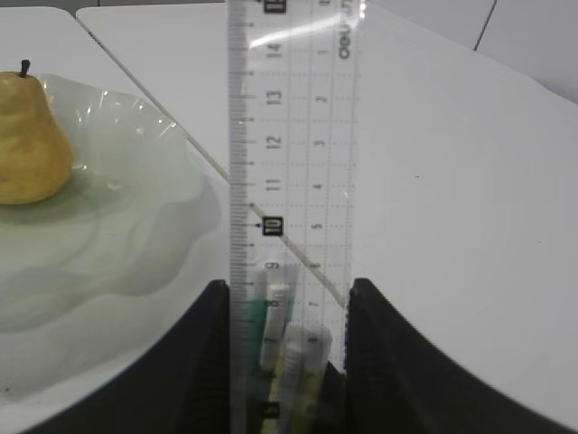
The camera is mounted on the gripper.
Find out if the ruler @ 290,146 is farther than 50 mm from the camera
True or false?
true

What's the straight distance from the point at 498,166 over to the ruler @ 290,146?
44.1 cm

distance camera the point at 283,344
10.7 cm

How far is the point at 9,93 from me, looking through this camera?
26.9 cm

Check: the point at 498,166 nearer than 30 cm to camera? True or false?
false

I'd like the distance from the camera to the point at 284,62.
9.5 cm

